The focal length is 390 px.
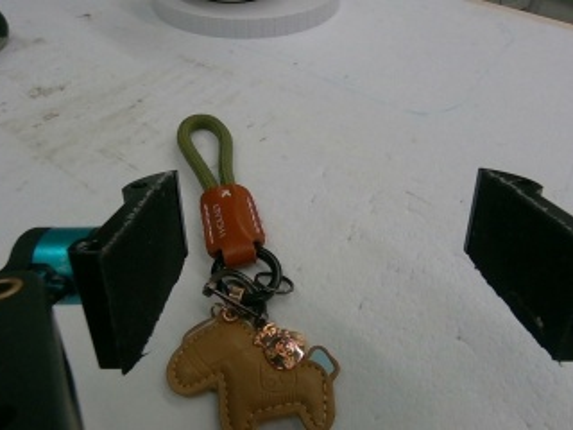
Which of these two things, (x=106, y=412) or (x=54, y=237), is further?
(x=106, y=412)

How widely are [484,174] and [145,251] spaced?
88 mm

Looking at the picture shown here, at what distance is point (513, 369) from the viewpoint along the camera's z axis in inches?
5.15

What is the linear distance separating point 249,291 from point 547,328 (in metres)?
0.093

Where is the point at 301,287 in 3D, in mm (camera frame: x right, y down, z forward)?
(6, 29, 153)

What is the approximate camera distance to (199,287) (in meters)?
0.152

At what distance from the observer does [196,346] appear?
0.128m

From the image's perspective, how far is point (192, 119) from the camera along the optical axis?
216mm

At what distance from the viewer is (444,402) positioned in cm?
12.4

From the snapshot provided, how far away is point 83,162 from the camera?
0.200m

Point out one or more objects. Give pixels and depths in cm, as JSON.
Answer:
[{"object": "tan leather horse charm", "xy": [248, 375], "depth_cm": 12.3}]

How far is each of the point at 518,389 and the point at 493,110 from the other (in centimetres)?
17.2

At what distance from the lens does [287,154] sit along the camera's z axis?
0.206 meters

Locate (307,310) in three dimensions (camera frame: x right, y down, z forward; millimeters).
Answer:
(8, 36, 146)

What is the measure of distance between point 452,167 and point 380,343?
0.354 ft

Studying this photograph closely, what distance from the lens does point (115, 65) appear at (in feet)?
0.873

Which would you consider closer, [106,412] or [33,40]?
[106,412]

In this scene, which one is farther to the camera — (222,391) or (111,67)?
(111,67)
